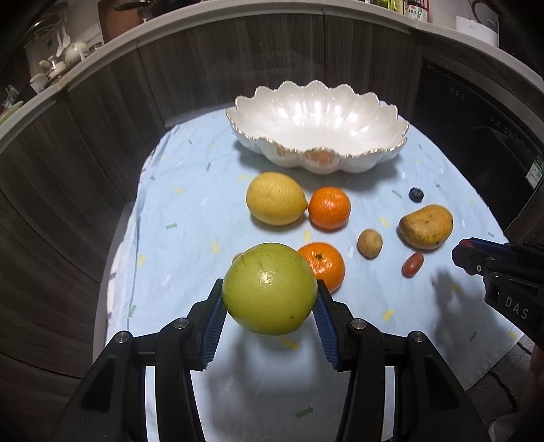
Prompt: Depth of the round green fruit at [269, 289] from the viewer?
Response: Around 8.3 cm

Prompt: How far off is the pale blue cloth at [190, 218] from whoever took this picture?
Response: Around 24.2 cm

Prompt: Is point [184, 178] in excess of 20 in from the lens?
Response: No

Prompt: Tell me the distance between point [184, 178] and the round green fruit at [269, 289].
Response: Around 26.2 cm

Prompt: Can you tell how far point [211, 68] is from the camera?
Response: Around 49.2 cm

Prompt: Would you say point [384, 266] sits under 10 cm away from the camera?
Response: No

